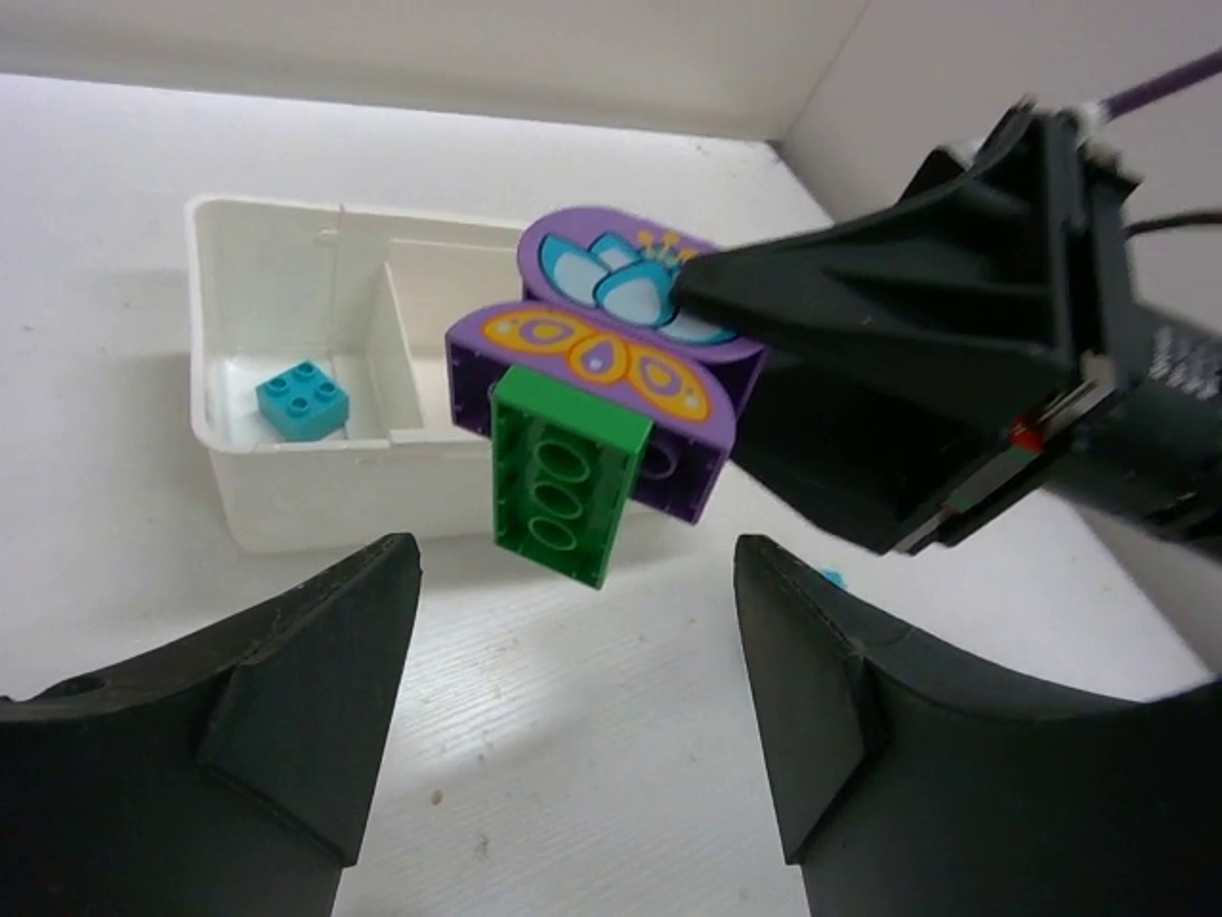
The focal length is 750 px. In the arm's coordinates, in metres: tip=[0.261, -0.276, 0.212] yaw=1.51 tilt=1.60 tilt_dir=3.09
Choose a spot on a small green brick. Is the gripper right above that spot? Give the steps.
Small green brick: at (566, 447)
Going straight down, the gripper lands at: (406, 825)
Offset right in the picture ~ -0.008 m (measured in the arm's xy plane; from this camera angle, the point appears right of the landing spot)
Offset up in the picture ~ 0.018 m
Picture right, in the arm's axes = (cos(yaw), sin(yaw)) = (cos(1.51), sin(1.51)) = (0.061, 0.998)
Picture up, in the arm's axes = (-sin(yaw), cos(yaw)) = (-0.998, 0.061)
Move = offset right * picture right + offset up * picture up = -0.008 * (0.061, 0.998) + 0.018 * (-0.998, 0.061) = (-0.018, -0.007) m
Target = tip + move = (0.261, -0.276) + (-0.018, -0.007) = (0.243, -0.283) m
Length of the move = sqrt((-0.018)**2 + (-0.007)**2) = 0.019 m
Lined up (within 0.02 m)? 0.019 < 0.02, so yes
